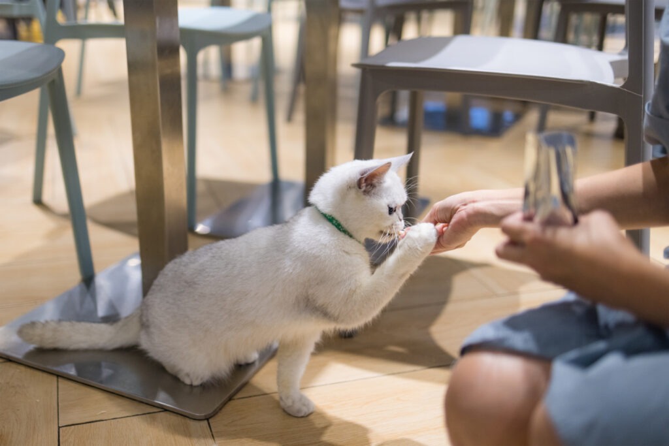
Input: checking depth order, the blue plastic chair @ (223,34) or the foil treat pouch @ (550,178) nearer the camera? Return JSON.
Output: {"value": "foil treat pouch"}
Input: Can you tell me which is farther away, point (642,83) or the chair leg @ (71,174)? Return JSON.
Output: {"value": "chair leg @ (71,174)"}
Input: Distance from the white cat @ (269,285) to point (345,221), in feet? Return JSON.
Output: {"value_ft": 0.5}
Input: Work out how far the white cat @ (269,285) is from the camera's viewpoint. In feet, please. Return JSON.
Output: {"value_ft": 4.5}
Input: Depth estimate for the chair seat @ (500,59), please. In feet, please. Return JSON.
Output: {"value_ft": 5.1}
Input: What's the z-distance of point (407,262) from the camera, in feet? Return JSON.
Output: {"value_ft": 4.4}
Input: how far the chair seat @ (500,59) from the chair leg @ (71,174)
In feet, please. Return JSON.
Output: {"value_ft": 2.5}
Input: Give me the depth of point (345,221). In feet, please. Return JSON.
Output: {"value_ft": 4.6}
